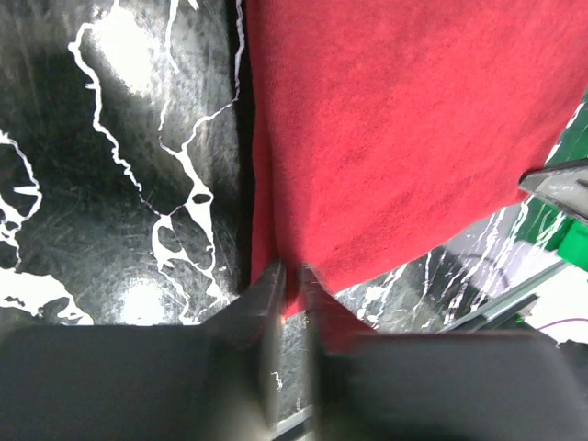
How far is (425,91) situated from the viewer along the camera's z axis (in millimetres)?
158

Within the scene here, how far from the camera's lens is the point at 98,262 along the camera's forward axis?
12.2 cm

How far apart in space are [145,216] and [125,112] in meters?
0.036

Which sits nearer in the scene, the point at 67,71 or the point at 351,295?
the point at 67,71

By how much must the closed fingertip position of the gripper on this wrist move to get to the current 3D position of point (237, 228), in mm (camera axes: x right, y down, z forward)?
(-22, -17, 2)

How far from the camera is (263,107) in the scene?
0.123 meters

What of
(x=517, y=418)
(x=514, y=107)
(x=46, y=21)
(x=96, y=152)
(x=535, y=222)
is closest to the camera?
(x=517, y=418)

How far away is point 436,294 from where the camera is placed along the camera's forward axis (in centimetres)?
32.7

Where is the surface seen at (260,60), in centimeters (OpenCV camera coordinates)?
(-1.1, -5.2, 11.4)

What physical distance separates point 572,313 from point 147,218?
90.4 centimetres

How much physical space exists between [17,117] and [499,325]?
568 millimetres

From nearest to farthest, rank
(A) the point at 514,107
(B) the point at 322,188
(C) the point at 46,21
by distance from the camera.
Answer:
(C) the point at 46,21, (B) the point at 322,188, (A) the point at 514,107

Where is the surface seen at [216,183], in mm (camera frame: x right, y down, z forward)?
(-30, -15, 134)

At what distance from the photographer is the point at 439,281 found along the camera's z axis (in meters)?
0.314

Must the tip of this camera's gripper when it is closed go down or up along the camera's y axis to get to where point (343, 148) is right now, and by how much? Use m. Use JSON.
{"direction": "up", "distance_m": 0.050}

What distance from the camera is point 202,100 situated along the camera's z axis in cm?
11.6

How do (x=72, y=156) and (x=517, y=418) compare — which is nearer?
(x=517, y=418)

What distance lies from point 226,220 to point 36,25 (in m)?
0.084

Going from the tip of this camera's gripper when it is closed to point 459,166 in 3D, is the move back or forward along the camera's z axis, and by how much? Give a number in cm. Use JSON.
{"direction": "forward", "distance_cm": 5.7}

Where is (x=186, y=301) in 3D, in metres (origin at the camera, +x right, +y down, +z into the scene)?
(-0.047, 0.034, 0.155)

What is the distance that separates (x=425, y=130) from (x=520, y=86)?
0.078 m

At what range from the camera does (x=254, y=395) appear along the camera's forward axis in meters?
0.088

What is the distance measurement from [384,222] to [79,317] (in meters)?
0.141

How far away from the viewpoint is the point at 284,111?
0.408 feet

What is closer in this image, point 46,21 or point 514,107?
point 46,21

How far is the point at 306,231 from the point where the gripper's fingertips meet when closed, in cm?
1.8

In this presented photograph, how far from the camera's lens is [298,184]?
139 mm
